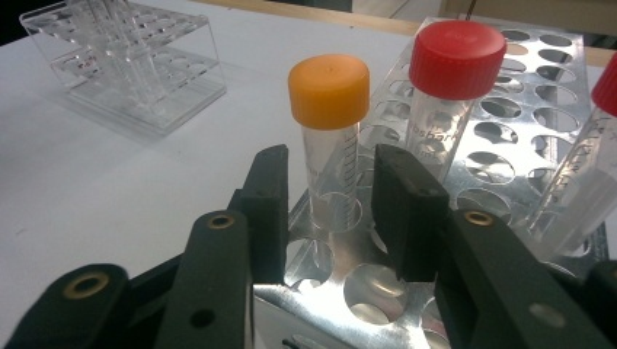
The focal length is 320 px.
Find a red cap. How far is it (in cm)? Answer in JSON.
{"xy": [459, 47], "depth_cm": 7.2}
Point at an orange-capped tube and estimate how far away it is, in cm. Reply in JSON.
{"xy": [328, 77], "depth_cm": 7.7}
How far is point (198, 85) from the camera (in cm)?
31.7
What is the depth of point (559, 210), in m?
0.10
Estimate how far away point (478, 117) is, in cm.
15.2
